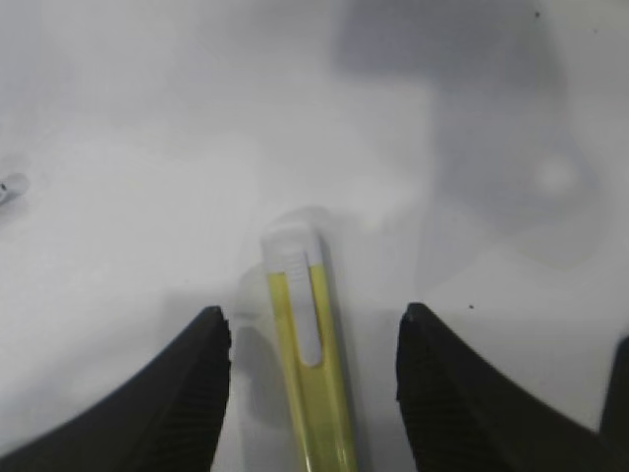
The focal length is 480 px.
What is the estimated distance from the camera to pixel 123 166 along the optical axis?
0.425 feet

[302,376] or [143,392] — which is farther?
[302,376]

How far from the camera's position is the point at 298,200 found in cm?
13.4

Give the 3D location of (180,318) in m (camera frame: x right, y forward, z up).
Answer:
(-0.037, 0.133, -0.028)

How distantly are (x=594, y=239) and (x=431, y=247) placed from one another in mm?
49

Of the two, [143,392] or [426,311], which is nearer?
[143,392]

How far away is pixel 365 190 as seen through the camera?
13.6cm

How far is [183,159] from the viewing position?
13.1 centimetres

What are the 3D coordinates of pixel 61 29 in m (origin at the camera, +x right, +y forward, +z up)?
(-0.066, 0.127, 0.049)

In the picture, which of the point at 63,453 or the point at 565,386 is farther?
the point at 565,386

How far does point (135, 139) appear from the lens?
130 mm

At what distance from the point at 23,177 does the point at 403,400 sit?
11.2cm

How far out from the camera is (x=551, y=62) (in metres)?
0.140

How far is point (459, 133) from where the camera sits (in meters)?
0.138

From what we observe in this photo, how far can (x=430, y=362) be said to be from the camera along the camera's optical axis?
0.093m

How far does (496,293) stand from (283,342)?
64 mm

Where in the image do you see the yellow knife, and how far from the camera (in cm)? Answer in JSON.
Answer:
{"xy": [313, 365], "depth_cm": 12.8}

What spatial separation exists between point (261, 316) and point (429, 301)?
0.048 metres
